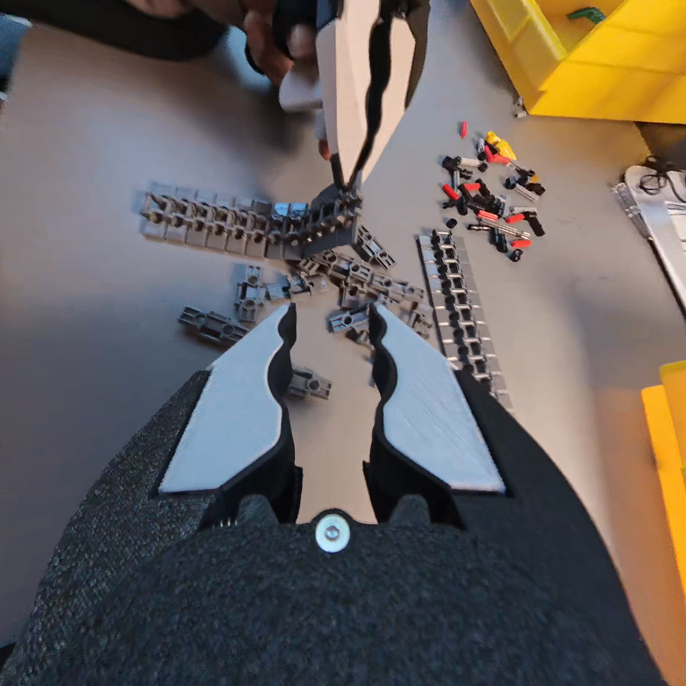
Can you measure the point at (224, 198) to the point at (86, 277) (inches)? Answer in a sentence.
Taking depth into account, the point at (224, 198) and the point at (86, 277) are 3.7 inches apart.
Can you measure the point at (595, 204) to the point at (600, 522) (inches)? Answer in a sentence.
Taking depth into account, the point at (595, 204) and the point at (600, 522) are 10.7 inches apart.
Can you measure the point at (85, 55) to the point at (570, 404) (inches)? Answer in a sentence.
Taking depth into account, the point at (85, 55) and the point at (570, 404) are 16.6 inches apart.
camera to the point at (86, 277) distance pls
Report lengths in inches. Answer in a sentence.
The camera sees the point at (86, 277) at a depth of 6.6 inches.
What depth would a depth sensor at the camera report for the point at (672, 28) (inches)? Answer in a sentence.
As far as I can tell, the point at (672, 28) is 9.7 inches from the camera.
